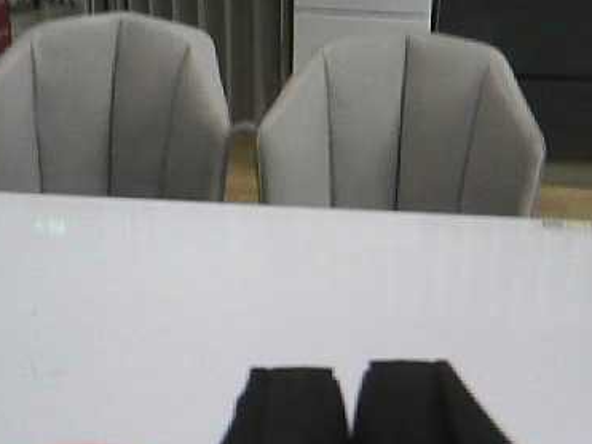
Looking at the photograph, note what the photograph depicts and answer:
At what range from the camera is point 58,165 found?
1.475 meters

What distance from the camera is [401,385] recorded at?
0.355 ft

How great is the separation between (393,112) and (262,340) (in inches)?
31.41

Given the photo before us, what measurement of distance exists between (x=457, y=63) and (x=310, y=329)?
797 millimetres

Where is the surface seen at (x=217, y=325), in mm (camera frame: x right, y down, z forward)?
(-68, 89, 687)

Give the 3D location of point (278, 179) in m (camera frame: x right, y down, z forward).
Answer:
(-0.029, -0.071, 1.315)

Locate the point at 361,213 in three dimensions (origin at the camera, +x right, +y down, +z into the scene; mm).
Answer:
(80, -11, 950)

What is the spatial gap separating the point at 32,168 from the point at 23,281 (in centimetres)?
74.7

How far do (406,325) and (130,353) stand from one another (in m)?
0.236

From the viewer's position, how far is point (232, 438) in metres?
0.097

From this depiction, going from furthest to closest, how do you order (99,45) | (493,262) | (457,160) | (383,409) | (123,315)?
(99,45), (457,160), (493,262), (123,315), (383,409)

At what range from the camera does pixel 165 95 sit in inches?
56.03

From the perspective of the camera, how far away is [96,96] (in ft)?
4.823

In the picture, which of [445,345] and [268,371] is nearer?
[268,371]

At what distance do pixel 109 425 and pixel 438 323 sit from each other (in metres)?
0.294

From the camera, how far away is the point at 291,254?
82.9 centimetres

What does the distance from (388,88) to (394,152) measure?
0.113 m

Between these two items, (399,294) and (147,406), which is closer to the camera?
(147,406)

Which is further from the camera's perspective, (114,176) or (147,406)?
(114,176)

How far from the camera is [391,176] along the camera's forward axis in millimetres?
1388

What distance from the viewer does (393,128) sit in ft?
4.522

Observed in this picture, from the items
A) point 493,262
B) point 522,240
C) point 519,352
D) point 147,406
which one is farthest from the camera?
point 522,240

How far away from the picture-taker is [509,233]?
2.912 ft
